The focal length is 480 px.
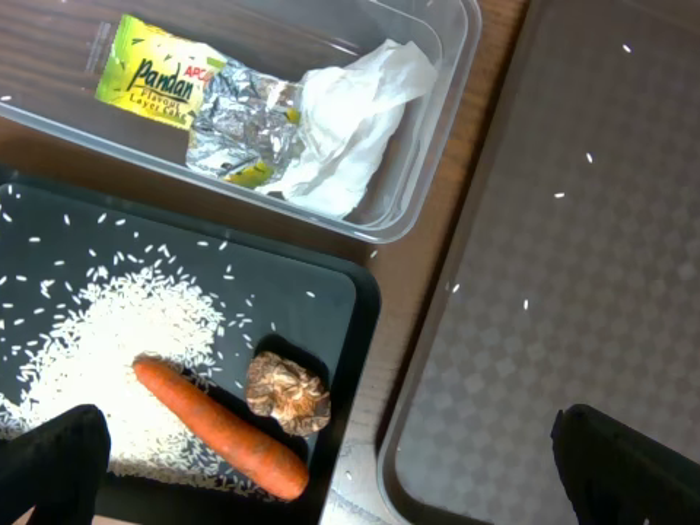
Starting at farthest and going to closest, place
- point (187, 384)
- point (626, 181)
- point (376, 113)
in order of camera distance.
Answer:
point (626, 181), point (187, 384), point (376, 113)

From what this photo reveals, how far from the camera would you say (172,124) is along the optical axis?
0.31 meters

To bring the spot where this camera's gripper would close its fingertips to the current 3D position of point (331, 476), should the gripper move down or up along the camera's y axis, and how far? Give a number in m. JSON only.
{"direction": "down", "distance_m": 0.106}

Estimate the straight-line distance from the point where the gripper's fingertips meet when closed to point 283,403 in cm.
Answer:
21.9

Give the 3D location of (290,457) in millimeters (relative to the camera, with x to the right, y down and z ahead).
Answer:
(-39, 126, 305)

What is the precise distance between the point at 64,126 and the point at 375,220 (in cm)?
21.5

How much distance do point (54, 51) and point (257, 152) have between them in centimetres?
15.8

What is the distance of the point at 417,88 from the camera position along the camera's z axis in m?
0.27

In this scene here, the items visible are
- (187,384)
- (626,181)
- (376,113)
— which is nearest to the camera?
(376,113)

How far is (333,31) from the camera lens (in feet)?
1.04

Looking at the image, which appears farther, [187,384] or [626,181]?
[626,181]

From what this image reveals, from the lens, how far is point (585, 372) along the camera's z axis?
343mm

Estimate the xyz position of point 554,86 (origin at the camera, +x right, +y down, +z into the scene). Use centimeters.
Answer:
(14.2, -12.2, 33.2)

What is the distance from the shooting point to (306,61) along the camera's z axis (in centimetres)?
31.7

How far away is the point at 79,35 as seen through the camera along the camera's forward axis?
0.995ft

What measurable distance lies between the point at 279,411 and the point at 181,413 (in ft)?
0.21

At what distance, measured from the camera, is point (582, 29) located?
1.092 ft

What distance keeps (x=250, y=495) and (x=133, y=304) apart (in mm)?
152

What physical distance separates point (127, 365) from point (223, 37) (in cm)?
22.8

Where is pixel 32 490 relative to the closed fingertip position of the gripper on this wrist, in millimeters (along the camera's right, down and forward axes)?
(-45, 1, -24)

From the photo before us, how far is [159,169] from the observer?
0.31m

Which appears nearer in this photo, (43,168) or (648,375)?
(43,168)

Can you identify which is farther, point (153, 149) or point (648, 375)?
point (648, 375)

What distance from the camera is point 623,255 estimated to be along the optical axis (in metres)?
0.34

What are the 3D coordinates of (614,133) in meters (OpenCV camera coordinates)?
(0.186, -0.091, 0.338)

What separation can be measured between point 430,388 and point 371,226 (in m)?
0.12

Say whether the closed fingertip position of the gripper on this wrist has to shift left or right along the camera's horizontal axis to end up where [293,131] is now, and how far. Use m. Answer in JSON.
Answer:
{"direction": "left", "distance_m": 0.031}
